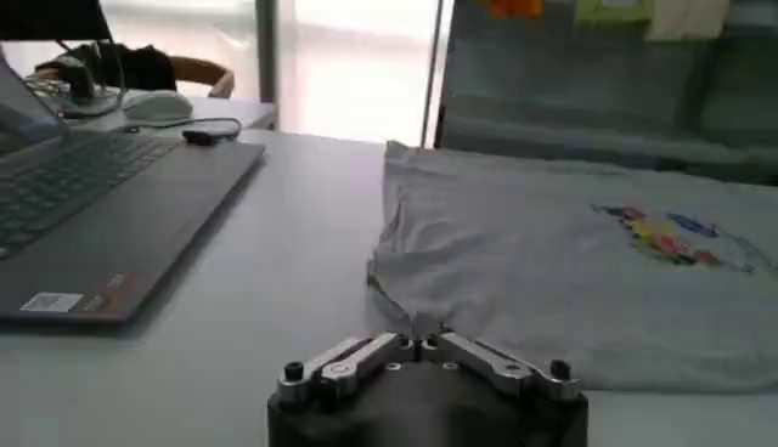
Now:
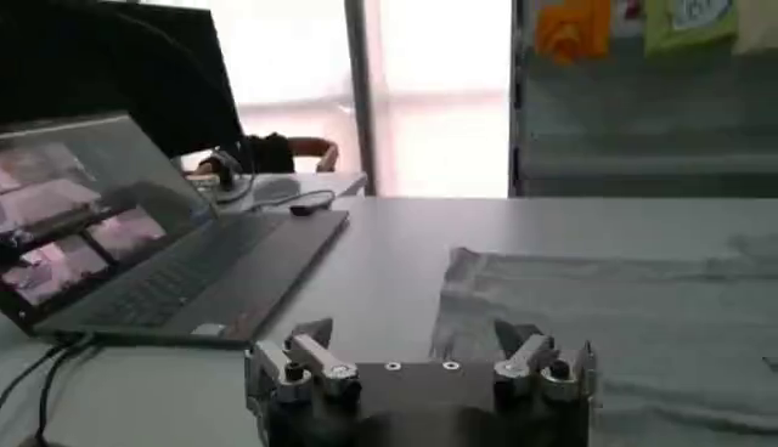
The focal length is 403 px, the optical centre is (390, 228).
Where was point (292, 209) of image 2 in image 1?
[186, 135]
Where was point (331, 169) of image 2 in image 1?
[227, 98]
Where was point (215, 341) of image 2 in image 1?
[65, 321]
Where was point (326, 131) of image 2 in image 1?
[219, 56]
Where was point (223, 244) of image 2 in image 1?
[78, 171]
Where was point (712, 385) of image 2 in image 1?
[735, 373]
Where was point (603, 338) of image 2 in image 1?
[605, 316]
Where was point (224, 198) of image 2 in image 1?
[78, 111]
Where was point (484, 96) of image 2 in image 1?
[403, 44]
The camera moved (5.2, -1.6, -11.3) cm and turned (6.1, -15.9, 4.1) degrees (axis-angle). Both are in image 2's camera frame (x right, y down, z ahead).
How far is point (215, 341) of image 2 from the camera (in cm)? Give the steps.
In image 1: (65, 321)
Lens distortion: small
With the camera's turn undone = (65, 321) rotated by (-6.1, 15.9, -4.1) degrees = (220, 366)
Disparity in y = 366 − 341 = 25 px
Pixels from centre = 366 − 228 = 138 px
Depth = (focal length × move down − pixels from centre × move ahead) / disparity = (403 × (-1.6) − 138 × (-11.3)) / 25 = (-644.8 − (-1559.4)) / 25 = 914.6 / 25 = 36.6 cm
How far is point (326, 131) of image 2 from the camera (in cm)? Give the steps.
In image 1: (219, 56)
Lens distortion: small
With the camera's turn undone = (219, 56) rotated by (-6.1, 15.9, -4.1) degrees = (335, 123)
Disparity in x = 335 − 326 = 9 px, too small to triangulate
Estimated depth ≈ 202.1 cm
